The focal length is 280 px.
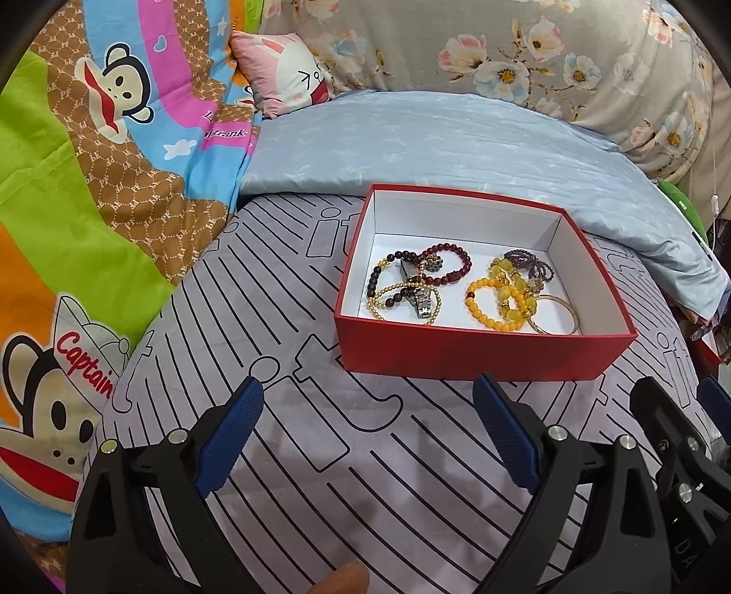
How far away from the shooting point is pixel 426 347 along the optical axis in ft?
0.547

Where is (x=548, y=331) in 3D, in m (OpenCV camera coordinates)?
(0.170, 0.032, 0.220)

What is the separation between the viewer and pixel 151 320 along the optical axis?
0.251m

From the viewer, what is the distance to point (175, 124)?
36.3cm

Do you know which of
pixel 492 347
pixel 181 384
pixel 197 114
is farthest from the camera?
pixel 197 114

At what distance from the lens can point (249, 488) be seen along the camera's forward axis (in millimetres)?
145

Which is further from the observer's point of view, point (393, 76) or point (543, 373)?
point (393, 76)

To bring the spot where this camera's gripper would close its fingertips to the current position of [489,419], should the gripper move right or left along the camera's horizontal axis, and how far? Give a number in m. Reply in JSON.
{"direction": "right", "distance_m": 0.046}

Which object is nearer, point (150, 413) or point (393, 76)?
point (150, 413)

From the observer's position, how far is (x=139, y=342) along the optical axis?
0.738ft

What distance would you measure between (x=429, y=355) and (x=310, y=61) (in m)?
1.038

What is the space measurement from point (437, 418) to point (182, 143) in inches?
21.28

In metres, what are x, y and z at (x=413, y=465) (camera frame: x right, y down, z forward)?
(0.031, 0.110, 0.158)

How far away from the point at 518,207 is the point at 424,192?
0.356 ft

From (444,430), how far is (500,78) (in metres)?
1.150

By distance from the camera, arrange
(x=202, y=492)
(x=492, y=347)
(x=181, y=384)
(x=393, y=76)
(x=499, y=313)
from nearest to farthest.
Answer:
(x=202, y=492) → (x=492, y=347) → (x=181, y=384) → (x=499, y=313) → (x=393, y=76)

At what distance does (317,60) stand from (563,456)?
3.945 ft

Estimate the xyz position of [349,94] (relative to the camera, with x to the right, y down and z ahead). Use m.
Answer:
(-0.061, -0.751, 0.846)

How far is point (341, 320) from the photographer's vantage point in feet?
0.526

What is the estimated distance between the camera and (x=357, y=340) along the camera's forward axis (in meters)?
0.172

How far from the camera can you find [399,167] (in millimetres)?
377

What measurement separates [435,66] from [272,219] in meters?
0.924

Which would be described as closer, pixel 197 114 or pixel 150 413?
pixel 150 413

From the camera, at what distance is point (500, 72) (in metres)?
0.701

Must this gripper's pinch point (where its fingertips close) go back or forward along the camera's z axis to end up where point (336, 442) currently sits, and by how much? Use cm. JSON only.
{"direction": "forward", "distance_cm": 4.0}

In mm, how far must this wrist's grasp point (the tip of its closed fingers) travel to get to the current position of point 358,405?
71

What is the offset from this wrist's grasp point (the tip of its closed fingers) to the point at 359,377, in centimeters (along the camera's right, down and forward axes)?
(-0.4, 2.5, 7.3)
